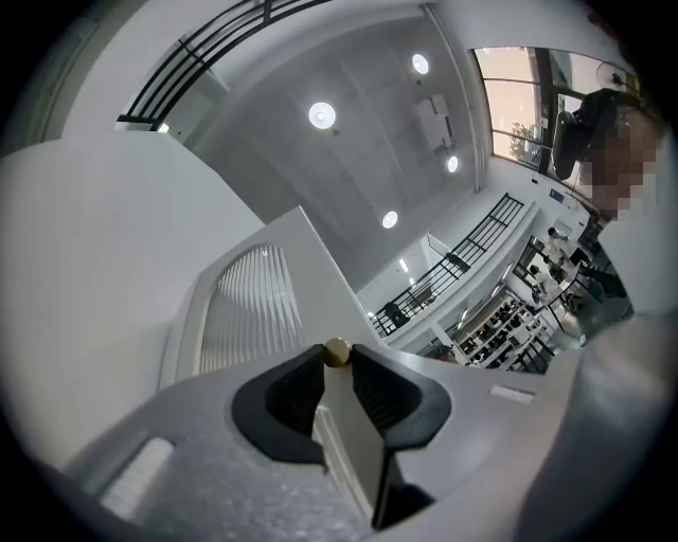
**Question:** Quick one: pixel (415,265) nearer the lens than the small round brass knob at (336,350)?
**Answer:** No

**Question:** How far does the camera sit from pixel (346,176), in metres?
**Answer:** Approximately 4.091 m

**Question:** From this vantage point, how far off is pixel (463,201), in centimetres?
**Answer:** Approximately 489.3 cm

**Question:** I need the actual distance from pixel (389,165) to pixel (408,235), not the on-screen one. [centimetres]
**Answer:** Approximately 276.2 cm

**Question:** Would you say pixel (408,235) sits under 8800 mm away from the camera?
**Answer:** Yes

